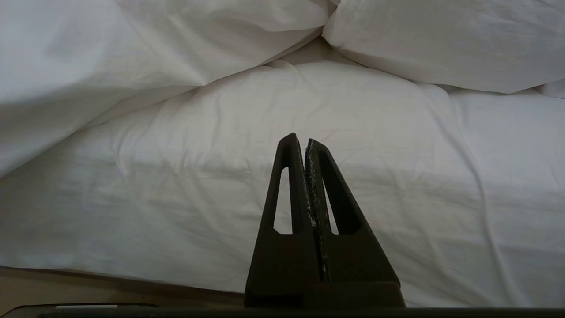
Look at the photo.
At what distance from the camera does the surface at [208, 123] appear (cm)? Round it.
About 28 cm.
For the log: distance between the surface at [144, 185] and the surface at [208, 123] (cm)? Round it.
About 10 cm.
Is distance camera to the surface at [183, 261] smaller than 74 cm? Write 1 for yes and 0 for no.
1
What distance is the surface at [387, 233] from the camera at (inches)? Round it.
About 11 in.
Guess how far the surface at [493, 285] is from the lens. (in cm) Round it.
About 28 cm.
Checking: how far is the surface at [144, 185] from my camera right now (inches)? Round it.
About 12 in.
